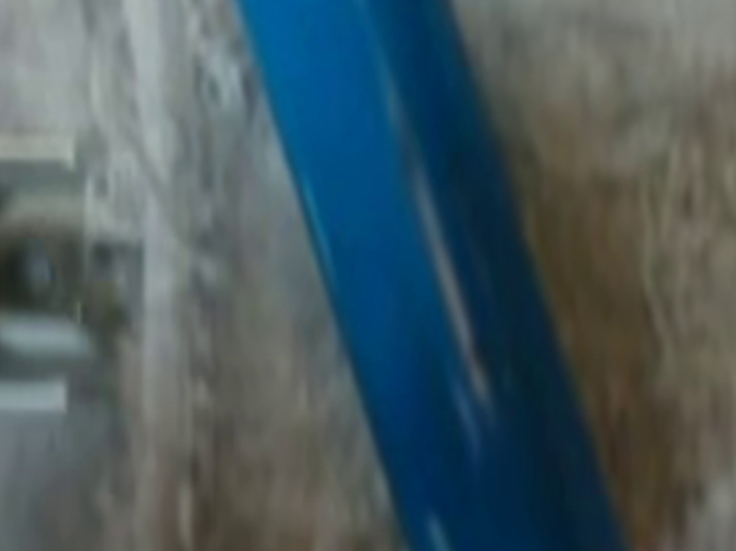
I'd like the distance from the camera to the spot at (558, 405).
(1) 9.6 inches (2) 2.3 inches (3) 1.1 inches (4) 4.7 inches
(4) 4.7 inches
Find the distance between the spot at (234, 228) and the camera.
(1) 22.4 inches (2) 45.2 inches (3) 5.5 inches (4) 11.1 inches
(3) 5.5 inches
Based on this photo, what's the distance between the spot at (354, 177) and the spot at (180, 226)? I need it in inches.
0.9 inches
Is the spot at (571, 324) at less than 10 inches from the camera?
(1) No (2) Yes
(2) Yes
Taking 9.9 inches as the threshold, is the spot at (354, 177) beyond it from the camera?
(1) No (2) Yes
(1) No
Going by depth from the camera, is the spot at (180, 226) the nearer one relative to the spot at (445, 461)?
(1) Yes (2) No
(2) No
